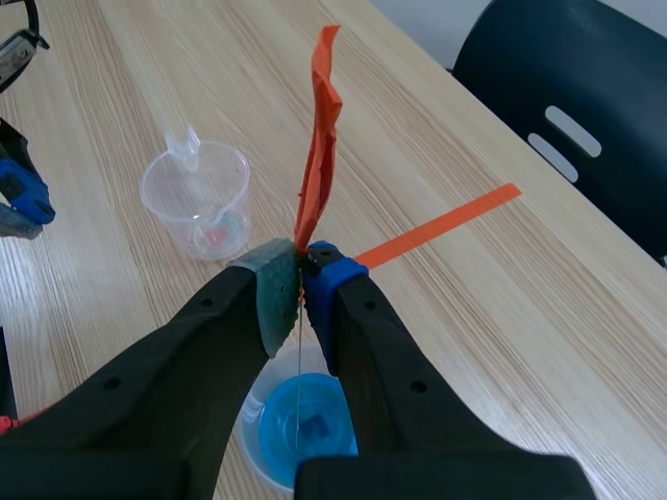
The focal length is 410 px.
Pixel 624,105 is 3.1cm above the work surface.
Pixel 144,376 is 29.4cm above the work surface.
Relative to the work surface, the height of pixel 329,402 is 3.0cm.
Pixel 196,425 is 27.7cm above the work surface.
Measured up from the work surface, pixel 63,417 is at 30.0cm.
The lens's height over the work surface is 36.2cm.
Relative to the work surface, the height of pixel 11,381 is 0.0cm.
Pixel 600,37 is 6.4cm above the work surface.
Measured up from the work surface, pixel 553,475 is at 31.1cm.
